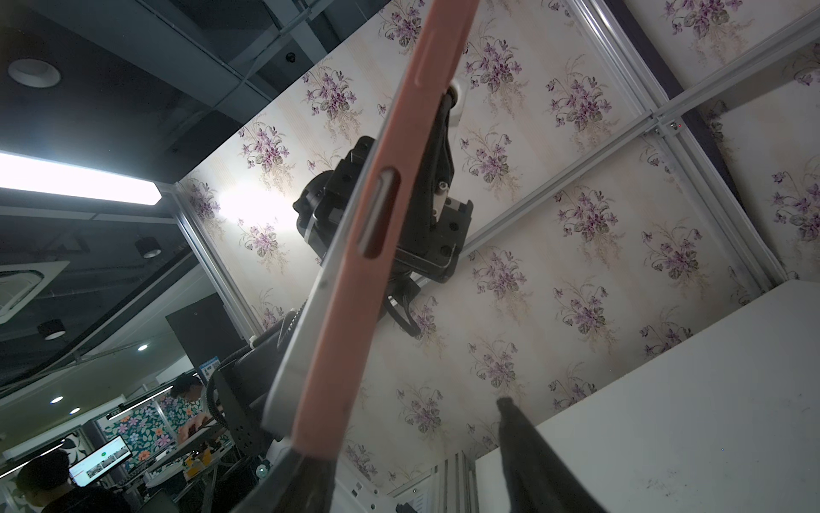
Q: how far are the fingertips from the soft pink silicone case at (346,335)? Roughly is fine.
Answer:
approx. 5 centimeters
